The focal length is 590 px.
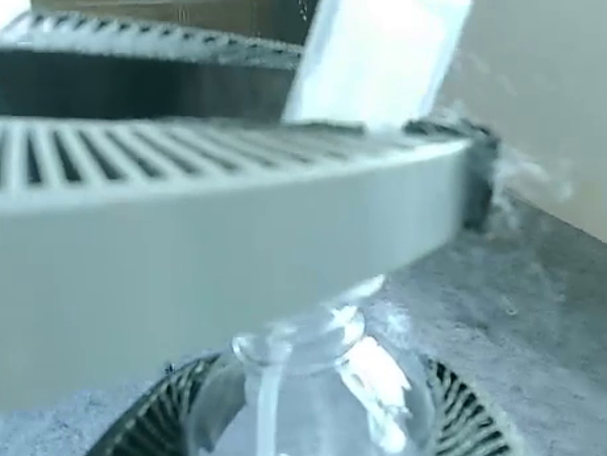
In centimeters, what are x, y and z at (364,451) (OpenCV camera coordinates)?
(1.0, 3.5, 9.3)

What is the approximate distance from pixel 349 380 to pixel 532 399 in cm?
37.6

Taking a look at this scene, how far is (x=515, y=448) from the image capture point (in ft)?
0.29

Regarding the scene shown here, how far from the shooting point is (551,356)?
460 mm

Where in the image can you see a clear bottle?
(303, 447)

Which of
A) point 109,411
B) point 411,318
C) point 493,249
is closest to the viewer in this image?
point 109,411

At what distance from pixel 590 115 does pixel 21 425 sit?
0.54m

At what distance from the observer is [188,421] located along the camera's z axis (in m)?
0.10

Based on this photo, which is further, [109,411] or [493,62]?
[493,62]

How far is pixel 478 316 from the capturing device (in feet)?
1.66

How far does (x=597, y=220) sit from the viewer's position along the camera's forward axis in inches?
22.70

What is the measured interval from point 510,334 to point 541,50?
0.927 ft

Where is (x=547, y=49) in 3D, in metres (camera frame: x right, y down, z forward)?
(0.237, -0.173, 0.569)

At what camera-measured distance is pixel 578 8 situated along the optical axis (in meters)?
0.53

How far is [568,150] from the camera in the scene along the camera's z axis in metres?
0.58

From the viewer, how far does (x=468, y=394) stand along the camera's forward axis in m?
0.10

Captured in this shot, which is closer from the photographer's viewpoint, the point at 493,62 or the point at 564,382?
the point at 564,382

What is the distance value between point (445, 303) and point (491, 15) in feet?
1.01
